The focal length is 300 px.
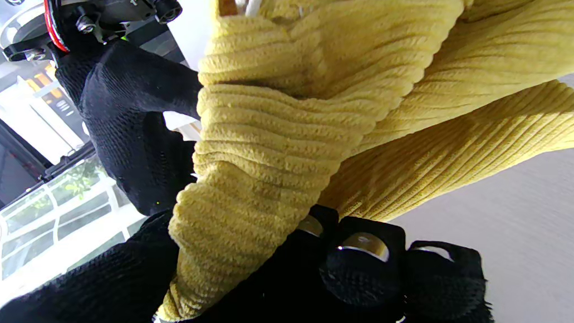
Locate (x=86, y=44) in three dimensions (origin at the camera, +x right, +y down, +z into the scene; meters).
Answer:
(-0.120, -0.070, 0.176)

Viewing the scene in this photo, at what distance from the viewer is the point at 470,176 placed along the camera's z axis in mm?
122

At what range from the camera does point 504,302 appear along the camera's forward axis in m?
0.39

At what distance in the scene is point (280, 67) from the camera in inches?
3.70

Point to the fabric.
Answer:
(306, 104)

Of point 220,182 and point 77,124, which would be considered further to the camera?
point 77,124

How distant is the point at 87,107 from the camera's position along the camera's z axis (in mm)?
166

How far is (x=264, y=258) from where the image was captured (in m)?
0.09

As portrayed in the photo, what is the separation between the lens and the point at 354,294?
0.09 metres

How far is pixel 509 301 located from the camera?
1.243 feet

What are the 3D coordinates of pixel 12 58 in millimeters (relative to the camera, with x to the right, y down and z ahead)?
(-159, -60, 167)

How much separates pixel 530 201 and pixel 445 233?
0.14 metres

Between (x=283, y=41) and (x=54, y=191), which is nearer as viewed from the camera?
(x=283, y=41)

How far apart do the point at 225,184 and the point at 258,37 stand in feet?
0.15

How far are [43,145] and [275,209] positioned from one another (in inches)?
115.66

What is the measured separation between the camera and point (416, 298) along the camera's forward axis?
0.276ft

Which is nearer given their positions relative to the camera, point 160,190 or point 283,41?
point 283,41

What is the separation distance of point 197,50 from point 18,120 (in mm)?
2271
